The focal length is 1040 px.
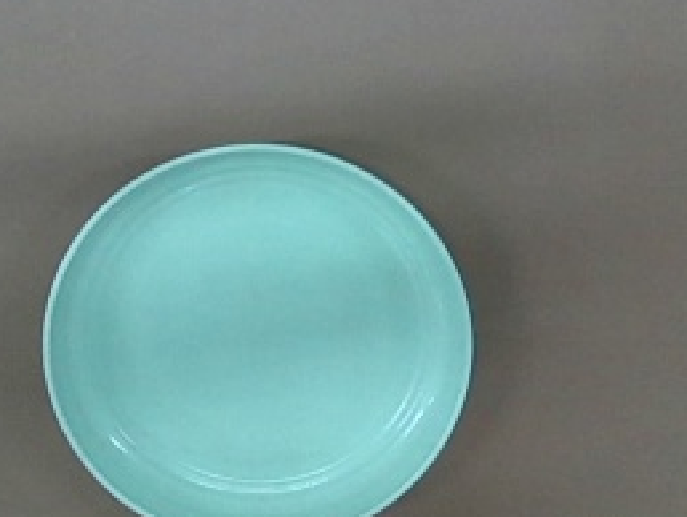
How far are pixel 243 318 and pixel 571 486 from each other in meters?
0.189

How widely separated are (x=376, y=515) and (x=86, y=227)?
20.8 cm

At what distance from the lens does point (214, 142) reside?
1.565 ft

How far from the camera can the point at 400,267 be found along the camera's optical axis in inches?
19.35

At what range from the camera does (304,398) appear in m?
0.509

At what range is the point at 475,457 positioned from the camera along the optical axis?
1.737ft

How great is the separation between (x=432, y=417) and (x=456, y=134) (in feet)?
0.443

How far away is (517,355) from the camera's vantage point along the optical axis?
0.516m

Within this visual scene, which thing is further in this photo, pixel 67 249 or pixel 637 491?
pixel 637 491

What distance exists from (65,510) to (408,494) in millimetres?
172

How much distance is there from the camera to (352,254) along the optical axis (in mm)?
490

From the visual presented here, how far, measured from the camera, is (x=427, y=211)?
493 millimetres

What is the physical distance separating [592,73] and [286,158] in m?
0.149

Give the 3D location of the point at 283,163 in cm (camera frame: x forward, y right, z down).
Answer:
(46.9, -2.7, -4.4)

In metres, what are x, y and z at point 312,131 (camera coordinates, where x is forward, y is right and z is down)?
(0.478, -0.014, -0.060)

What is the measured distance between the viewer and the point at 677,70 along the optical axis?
48.0 centimetres

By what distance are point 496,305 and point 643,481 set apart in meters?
0.124

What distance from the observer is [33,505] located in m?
0.522

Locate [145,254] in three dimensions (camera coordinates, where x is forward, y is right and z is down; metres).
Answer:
(0.483, -0.093, -0.003)
